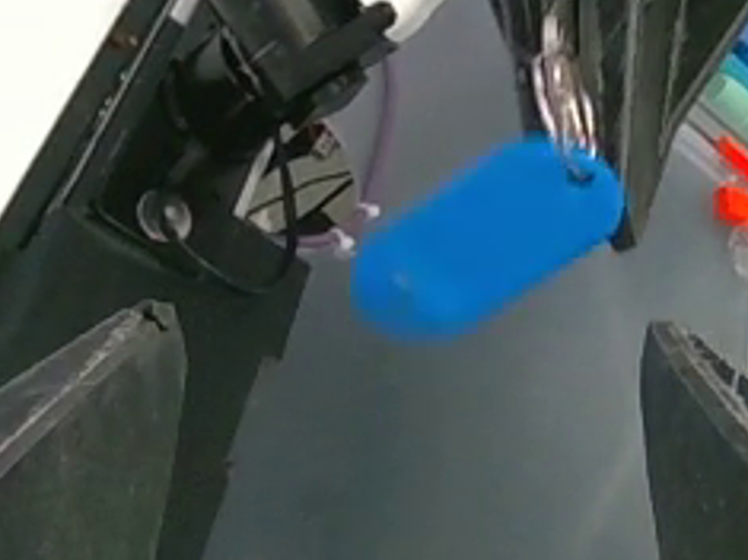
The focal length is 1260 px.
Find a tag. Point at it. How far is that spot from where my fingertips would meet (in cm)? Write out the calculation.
Where the fingertips would meet: at (403, 339), depth: about 14.9 cm
Tag: at (504, 227), depth: about 17.5 cm
Ahead = object depth - fingertip depth = 17.5 - 14.9 = 2.6 cm
Right of the fingertips: about 1.3 cm
Down from the fingertips: about -1.3 cm
Total distance = sqrt(ahead^2 + right^2 + down^2) = sqrt(2.6^2 + 1.3^2 + (-1.3)^2) = 3.2 cm
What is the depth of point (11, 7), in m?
0.646
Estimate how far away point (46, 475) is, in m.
0.102
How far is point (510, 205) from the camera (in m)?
0.175
